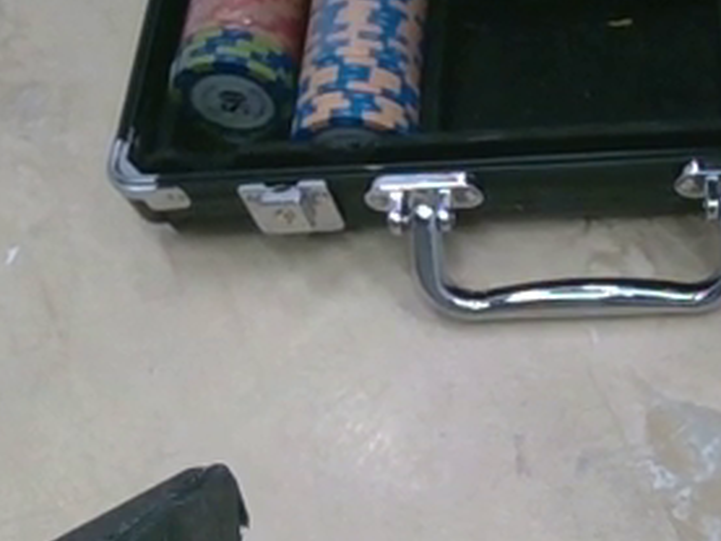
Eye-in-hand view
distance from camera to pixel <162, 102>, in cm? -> around 40 centimetres
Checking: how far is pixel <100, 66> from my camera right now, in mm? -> around 459 millimetres
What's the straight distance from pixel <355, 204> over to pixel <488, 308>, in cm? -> around 5 centimetres
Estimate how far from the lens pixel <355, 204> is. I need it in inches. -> around 14 inches
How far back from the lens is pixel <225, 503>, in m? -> around 0.15 metres
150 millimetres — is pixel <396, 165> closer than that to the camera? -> no
